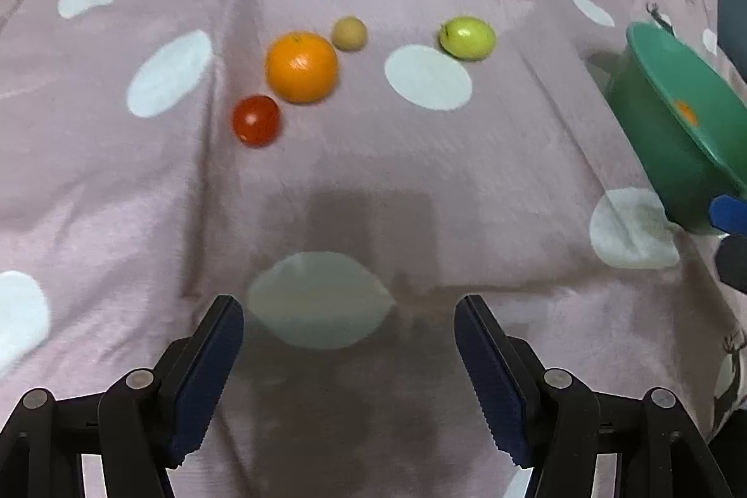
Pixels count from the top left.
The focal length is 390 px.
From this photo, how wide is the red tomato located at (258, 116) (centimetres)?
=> The red tomato located at (258, 116) measures 2.7 cm across.
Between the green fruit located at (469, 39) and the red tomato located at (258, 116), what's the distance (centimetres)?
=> The distance of the green fruit located at (469, 39) from the red tomato located at (258, 116) is about 17.5 cm.
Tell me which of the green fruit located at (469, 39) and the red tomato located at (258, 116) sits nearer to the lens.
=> Comparing the green fruit located at (469, 39) and the red tomato located at (258, 116), the smaller distance from the camera belongs to the red tomato.
